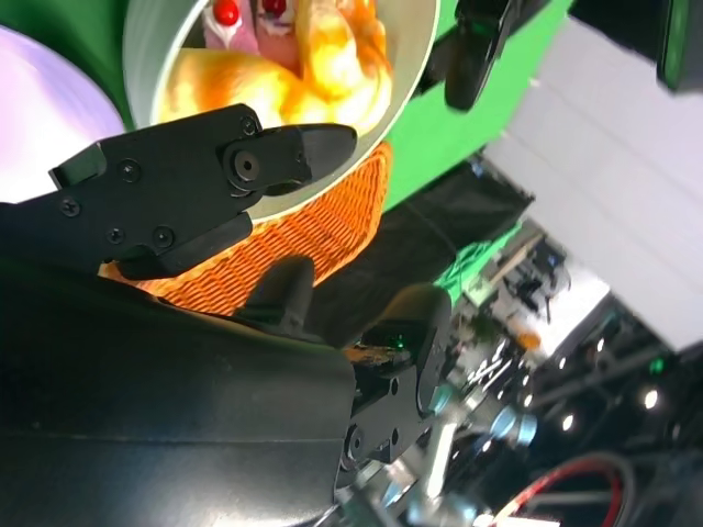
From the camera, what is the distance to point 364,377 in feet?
0.430

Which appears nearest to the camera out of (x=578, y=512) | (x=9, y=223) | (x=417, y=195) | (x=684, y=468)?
(x=9, y=223)

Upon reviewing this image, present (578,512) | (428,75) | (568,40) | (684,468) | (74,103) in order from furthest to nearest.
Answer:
(578,512) → (684,468) → (568,40) → (428,75) → (74,103)

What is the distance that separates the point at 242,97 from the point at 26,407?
0.682ft

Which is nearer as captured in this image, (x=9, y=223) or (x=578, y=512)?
(x=9, y=223)

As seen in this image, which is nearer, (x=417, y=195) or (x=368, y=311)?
(x=368, y=311)

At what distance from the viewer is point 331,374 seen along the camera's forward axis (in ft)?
0.332

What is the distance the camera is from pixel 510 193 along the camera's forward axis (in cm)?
119.5

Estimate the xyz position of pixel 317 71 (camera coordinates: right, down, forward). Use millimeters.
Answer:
(-24, -113, 253)

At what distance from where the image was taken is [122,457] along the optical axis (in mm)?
64

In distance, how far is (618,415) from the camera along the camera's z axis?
455.3 cm

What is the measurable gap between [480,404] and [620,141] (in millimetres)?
1648

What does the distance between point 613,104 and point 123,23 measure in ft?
7.567

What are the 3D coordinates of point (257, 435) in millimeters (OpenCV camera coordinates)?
(-19, 33, 82)

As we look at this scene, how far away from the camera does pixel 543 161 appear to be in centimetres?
248.5

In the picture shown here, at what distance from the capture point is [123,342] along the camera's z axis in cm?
6.8

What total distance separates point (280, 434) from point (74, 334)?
43 mm

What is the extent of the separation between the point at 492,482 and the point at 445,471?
398.2cm

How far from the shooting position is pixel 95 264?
8.6 cm

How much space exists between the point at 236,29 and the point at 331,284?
77.9 cm

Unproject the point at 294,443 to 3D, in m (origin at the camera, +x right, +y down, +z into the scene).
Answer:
(-0.013, 0.038, 0.090)

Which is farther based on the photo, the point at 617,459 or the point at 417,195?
the point at 617,459

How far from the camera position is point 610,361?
497.2 cm
